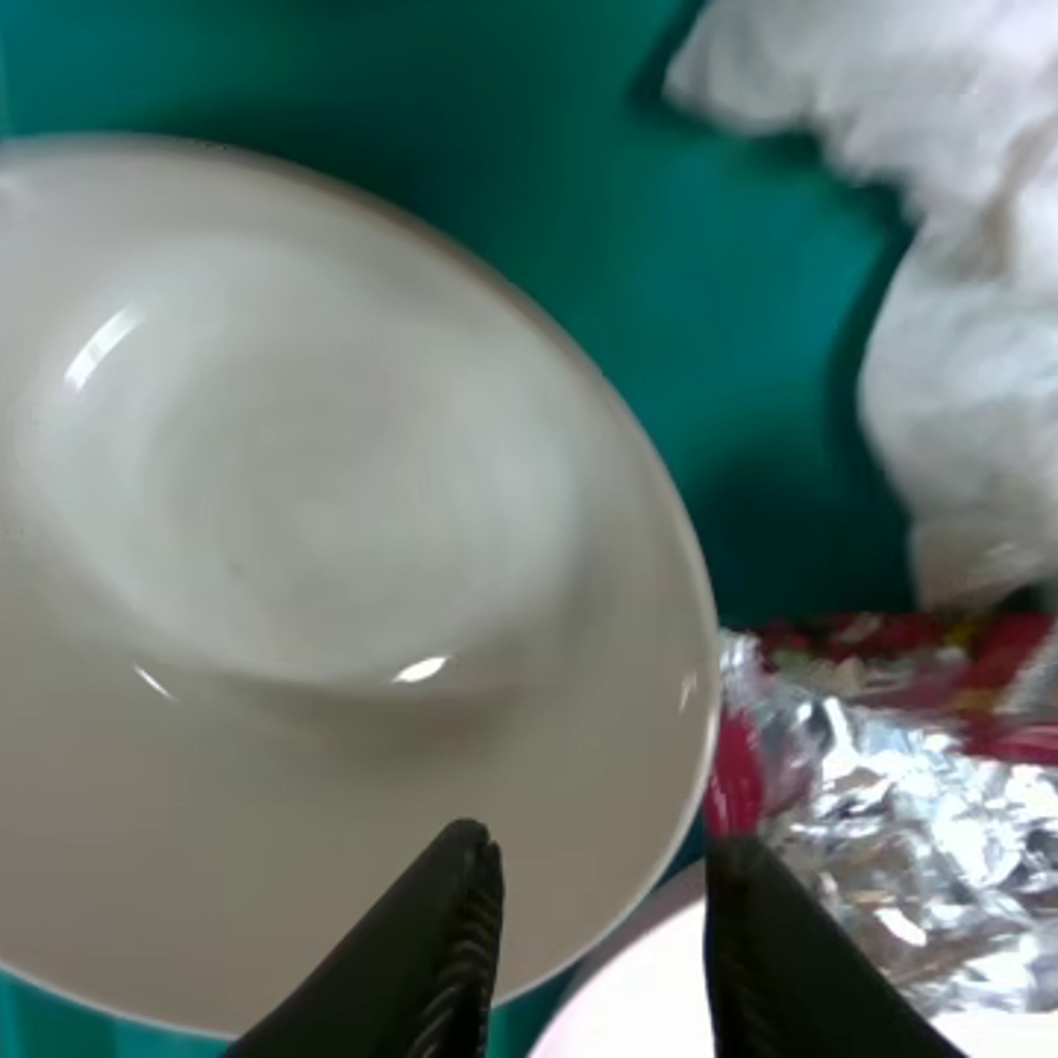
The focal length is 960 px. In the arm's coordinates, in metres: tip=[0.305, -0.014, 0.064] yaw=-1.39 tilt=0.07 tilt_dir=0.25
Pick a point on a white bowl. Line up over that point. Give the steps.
White bowl: pixel (195, 583)
Going straight down, the gripper lands at: (599, 669)
Error right in the image ≈ -0.062 m
Error up in the image ≈ 0.003 m
Image right, in the arm's axes = (cos(yaw), sin(yaw)) = (cos(-1.39), sin(-1.39)) = (0.180, -0.984)
Image up, in the arm's axes = (-sin(yaw), cos(yaw)) = (0.984, 0.180)
Move = error right · image right + error up · image up = -0.062 · (0.180, -0.984) + 0.003 · (0.984, 0.180) = (-0.008, 0.062) m
New position = tip + move = (0.305, -0.014) + (-0.008, 0.062) = (0.297, 0.048) m
Length of the move = √((-0.008)² + 0.062²) = 0.063 m
Lined up to begin with (within 0.02 m)? 0.063 ≥ 0.02, so no
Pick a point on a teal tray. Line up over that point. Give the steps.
Teal tray: pixel (697, 251)
Going straight down, the gripper lands at: (599, 669)
Error right in the image ≈ 0.013 m
Error up in the image ≈ 0.053 m
Image right, in the arm's axes = (cos(yaw), sin(yaw)) = (cos(-1.39), sin(-1.39)) = (0.180, -0.984)
Image up, in the arm's axes = (-sin(yaw), cos(yaw)) = (0.984, 0.180)
Move = error right · image right + error up · image up = 0.013 · (0.180, -0.984) + 0.053 · (0.984, 0.180) = (0.054, -0.003) m
New position = tip + move = (0.305, -0.014) + (0.054, -0.003) = (0.359, -0.017) m
Length of the move = √(0.054² + (-0.003)²) = 0.054 m
Lined up to begin with (within 0.02 m)? 0.054 ≥ 0.02, so no
